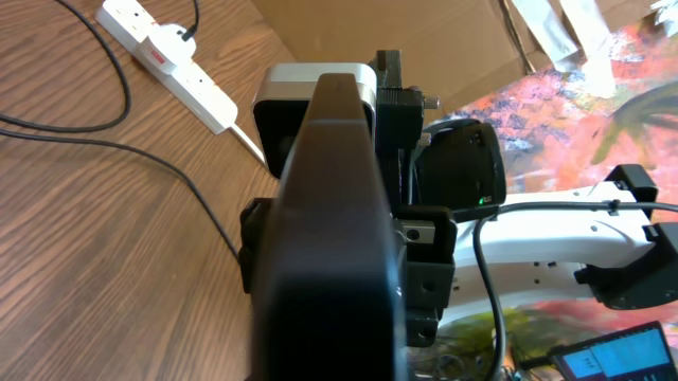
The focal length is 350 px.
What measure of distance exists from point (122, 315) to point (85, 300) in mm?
35

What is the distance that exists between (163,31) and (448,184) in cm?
40.9

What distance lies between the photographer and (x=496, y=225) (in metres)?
0.28

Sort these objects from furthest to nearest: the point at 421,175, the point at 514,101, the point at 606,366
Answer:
the point at 606,366
the point at 514,101
the point at 421,175

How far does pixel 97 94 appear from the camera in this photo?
38.3 cm

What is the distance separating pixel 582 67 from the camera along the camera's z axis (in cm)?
76.0

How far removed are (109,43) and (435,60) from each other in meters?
0.64

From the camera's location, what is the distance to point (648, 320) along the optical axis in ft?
3.77

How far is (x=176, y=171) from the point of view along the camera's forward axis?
1.415ft

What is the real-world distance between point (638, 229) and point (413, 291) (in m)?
0.23

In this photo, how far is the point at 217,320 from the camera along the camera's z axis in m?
0.40

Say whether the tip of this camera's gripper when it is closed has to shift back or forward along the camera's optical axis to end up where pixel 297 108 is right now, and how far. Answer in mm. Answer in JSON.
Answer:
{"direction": "forward", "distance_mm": 22}

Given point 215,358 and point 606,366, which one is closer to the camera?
point 215,358

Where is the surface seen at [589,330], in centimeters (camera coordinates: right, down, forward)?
(94.8, 53.0, 129.3)

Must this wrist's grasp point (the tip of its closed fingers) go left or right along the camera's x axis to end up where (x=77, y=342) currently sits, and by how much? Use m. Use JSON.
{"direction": "left", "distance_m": 0.220}

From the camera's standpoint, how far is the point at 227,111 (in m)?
0.51

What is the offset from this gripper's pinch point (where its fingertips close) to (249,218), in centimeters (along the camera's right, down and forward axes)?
(-4.0, -2.1, 6.2)

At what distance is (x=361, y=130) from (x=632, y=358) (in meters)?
1.57

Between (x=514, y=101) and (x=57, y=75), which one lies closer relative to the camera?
(x=57, y=75)

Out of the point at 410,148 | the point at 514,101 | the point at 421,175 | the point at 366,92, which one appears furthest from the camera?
the point at 514,101

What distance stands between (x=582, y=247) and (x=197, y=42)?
58.8 centimetres

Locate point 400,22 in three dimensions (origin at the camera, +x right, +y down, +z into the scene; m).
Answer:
(0.133, -0.369, 0.750)

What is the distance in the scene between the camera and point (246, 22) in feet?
2.34

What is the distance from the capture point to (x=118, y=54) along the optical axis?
425mm

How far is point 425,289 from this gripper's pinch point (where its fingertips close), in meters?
0.09

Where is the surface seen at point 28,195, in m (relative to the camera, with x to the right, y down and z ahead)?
(-0.272, 0.003, 0.297)

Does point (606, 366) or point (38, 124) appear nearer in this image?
point (38, 124)
